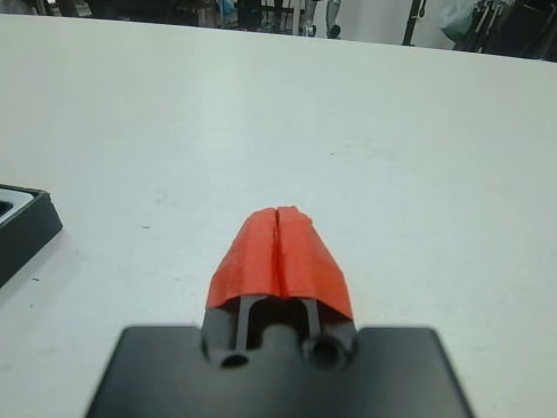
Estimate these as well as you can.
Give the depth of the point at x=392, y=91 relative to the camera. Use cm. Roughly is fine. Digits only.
39
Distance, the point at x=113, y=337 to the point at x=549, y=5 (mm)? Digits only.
2414
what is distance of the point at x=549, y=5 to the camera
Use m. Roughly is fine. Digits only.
1.78
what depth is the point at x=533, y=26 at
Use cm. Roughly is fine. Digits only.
185
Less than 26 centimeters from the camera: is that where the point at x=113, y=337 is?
Yes.
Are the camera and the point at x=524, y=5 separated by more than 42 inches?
Yes.
